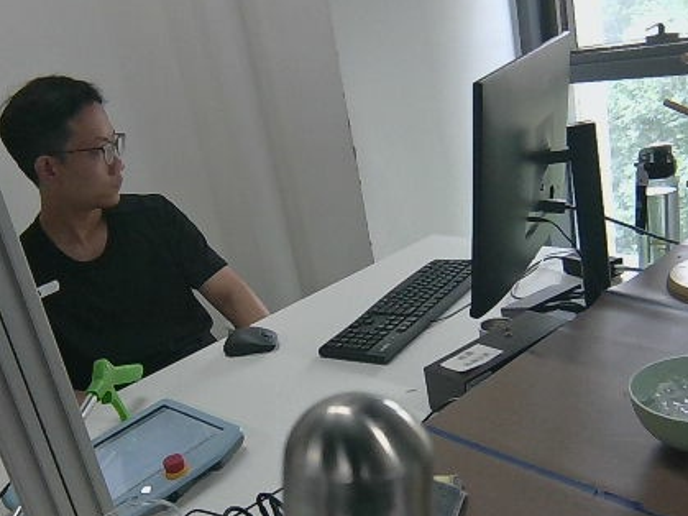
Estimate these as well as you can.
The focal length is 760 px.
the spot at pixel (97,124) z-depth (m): 1.48
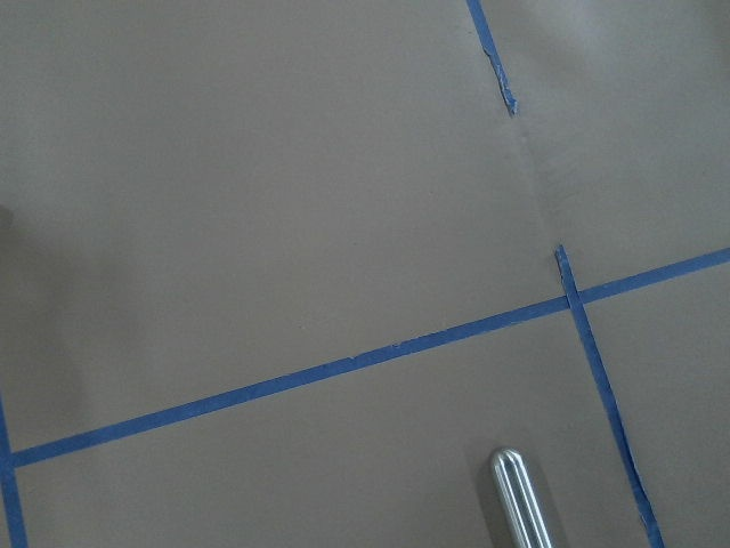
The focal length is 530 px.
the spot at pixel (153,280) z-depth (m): 0.37
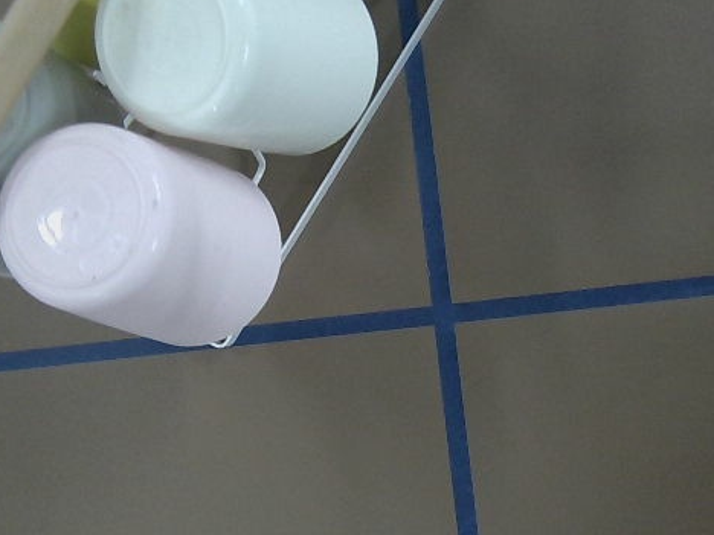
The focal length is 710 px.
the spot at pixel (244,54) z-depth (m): 0.21
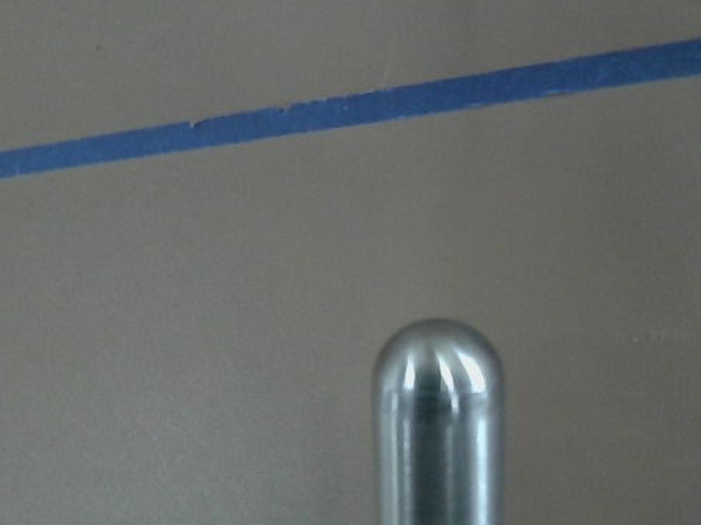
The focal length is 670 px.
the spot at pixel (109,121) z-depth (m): 0.24
